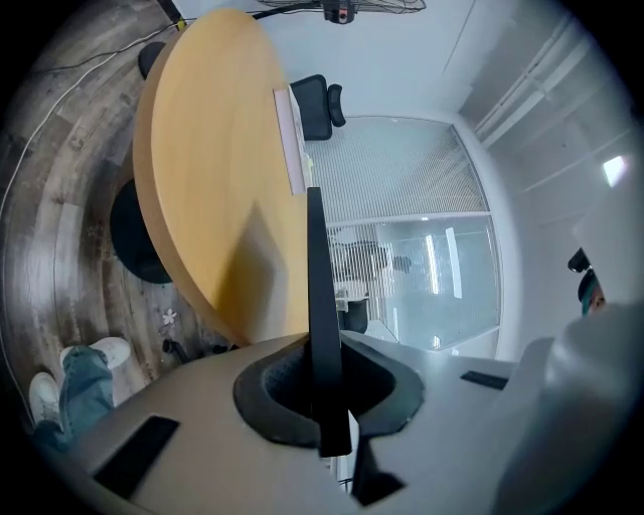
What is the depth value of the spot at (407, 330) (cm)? 101.1 cm
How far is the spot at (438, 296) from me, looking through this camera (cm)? 102.2 cm
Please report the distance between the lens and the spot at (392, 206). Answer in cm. 106.5 cm
